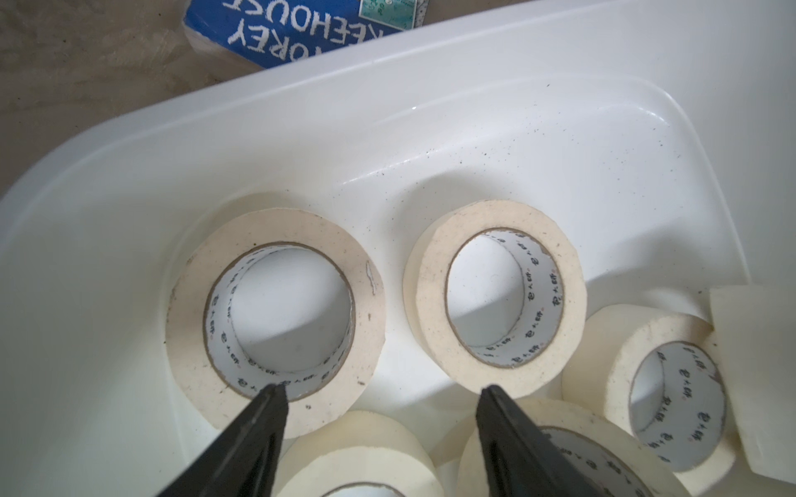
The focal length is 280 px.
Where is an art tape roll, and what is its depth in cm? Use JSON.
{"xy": [219, 377], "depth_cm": 14.3}
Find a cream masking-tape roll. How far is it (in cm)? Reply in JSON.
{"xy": [363, 451], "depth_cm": 15.0}
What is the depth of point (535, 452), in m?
0.068
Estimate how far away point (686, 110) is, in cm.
22.6
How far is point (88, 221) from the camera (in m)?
0.109
